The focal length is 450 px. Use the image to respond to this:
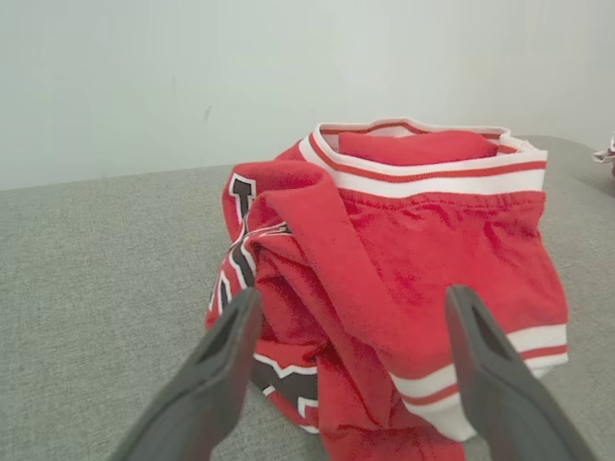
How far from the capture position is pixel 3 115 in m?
0.492

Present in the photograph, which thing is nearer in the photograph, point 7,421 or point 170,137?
point 7,421

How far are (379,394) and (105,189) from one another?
28.6cm

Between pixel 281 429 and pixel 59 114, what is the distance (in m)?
0.463

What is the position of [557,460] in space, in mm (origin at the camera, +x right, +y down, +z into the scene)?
(38, 35, 61)

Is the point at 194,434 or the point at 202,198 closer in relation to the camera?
the point at 194,434

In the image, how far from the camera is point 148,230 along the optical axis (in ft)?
1.010

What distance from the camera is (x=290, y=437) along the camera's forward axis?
0.182 meters

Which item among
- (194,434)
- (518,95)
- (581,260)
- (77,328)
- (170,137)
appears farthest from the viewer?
(518,95)

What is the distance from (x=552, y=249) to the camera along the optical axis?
1.048 ft

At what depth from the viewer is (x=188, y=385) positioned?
7.8 cm

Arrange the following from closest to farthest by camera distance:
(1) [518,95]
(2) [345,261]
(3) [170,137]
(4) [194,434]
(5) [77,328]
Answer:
1. (4) [194,434]
2. (2) [345,261]
3. (5) [77,328]
4. (3) [170,137]
5. (1) [518,95]

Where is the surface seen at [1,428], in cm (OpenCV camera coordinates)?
(-12.2, 7.8, 17.7)

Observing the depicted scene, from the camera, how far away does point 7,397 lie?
7.43 inches

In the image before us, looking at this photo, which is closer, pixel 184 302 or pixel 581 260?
pixel 184 302

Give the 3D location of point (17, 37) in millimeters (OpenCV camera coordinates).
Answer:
(-277, -184, 470)

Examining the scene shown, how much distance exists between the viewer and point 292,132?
2.071 feet

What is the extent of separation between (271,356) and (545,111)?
2.660ft

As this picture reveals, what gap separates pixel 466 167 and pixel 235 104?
44.0 centimetres

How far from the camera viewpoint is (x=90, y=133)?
53.5 centimetres

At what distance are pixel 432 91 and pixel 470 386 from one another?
673 mm

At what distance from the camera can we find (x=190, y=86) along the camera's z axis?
21.93 inches

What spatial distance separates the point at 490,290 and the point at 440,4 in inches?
22.74
